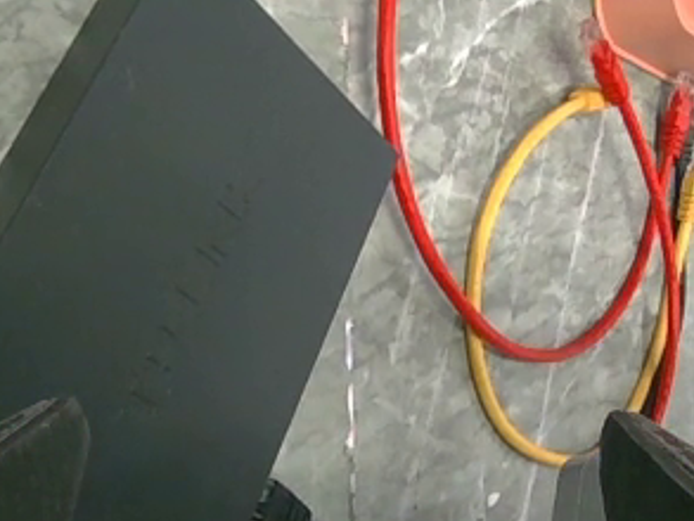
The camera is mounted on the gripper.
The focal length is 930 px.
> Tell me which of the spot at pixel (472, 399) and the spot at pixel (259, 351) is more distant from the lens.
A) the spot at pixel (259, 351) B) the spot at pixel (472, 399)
B)
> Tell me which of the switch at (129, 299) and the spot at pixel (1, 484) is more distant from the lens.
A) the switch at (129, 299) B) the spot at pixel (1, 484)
A)
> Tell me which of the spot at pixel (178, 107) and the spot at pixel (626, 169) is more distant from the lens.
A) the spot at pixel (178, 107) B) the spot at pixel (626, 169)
B)
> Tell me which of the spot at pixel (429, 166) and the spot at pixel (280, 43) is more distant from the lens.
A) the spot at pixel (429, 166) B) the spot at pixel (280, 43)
A)
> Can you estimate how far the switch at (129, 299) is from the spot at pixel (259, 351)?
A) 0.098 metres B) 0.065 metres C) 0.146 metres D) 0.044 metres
D)
